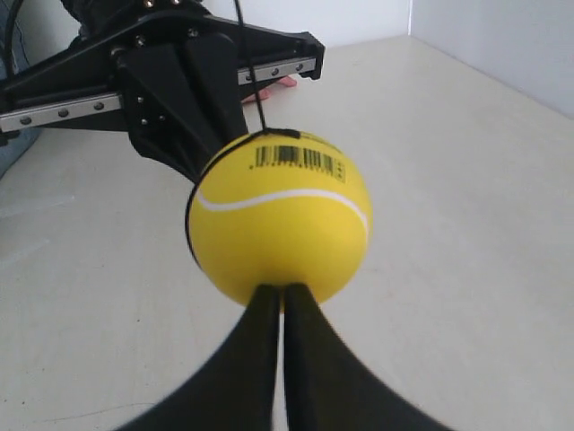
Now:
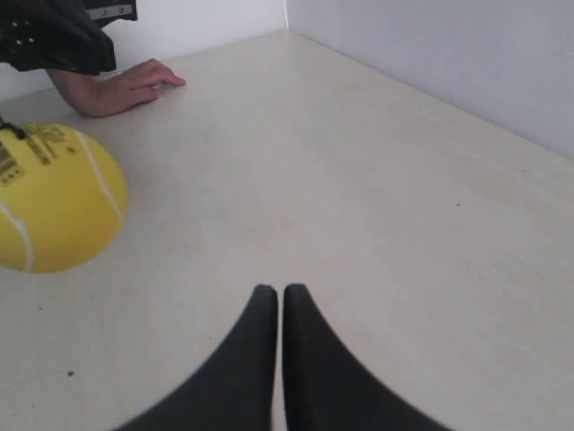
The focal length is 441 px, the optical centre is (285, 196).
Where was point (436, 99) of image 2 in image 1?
out of view
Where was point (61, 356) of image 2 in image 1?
[156, 385]
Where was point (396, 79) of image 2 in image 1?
[543, 105]
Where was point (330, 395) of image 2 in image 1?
on the gripper
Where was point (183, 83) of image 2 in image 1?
[294, 84]
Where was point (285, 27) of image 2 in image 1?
[407, 32]
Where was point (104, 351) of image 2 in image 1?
hidden
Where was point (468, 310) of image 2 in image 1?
out of view
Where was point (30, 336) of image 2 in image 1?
[125, 352]
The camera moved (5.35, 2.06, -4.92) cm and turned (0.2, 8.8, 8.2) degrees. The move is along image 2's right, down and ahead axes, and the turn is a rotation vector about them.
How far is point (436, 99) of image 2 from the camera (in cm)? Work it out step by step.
Match in image 1: out of view, so can't triangulate
Estimated depth ≈ 59.9 cm
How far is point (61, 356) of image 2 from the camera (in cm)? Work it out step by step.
Match in image 1: (156, 385)
Lens distortion: small
With the camera's turn undone = (156, 385) rotated by (-0.2, -8.8, -8.2) degrees = (109, 420)
Shift in y = 420 − 356 = 64 px
Pixels from centre = 420 − 196 = 224 px
Depth = (focal length × move down − pixels from centre × move ahead) / shift = (441 × 2.06 − 224 × (-4.92)) / 64 = (908.46 − (-1102.08)) / 64 = 2010.54 / 64 = 31.4 cm
